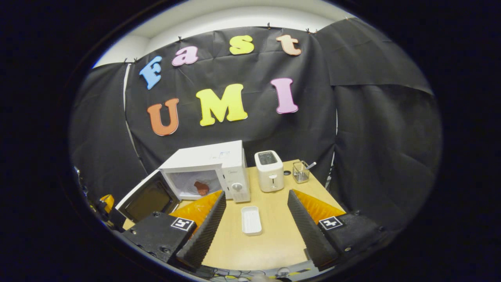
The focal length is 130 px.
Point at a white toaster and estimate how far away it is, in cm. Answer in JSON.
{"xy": [268, 161], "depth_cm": 60.8}
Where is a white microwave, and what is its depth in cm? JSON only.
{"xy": [204, 169], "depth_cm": 47.2}
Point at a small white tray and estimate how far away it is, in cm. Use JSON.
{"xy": [251, 220], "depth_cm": 41.2}
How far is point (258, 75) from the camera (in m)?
0.812
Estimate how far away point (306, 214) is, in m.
0.081
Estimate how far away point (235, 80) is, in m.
0.821
